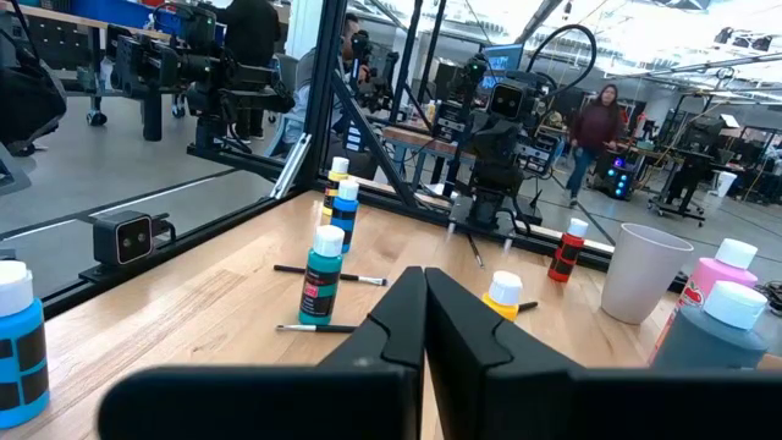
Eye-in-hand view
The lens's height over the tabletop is 250 mm.
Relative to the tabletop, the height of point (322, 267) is 69 mm.
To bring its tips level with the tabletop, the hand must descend 198 mm.
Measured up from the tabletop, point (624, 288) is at 48 mm.
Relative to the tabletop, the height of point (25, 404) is 18 mm.
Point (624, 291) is 44 mm above the tabletop.
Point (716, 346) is 130 mm above the tabletop.
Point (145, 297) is 0 mm above the tabletop.
